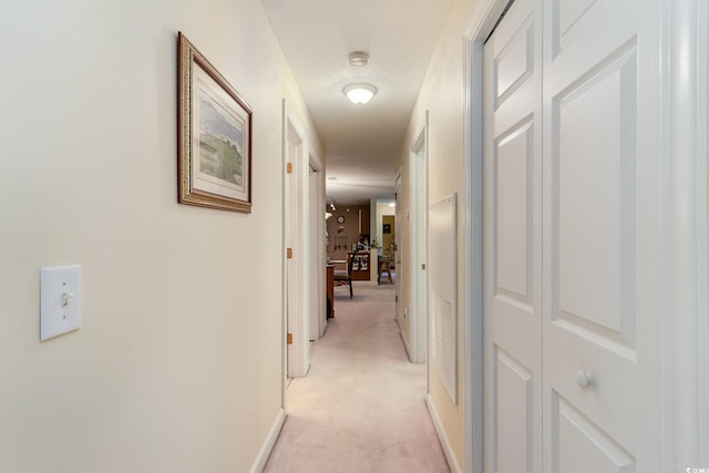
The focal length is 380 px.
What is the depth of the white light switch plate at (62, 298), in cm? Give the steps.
Edge pixels: (59, 266), (59, 336)
Real size ~ 12.2 cm
Apparent size = 336 - 266 = 70 px
Distance from the camera = focal length * real size / apparent size = 380 * 12.2 / 70 = 66.2 cm
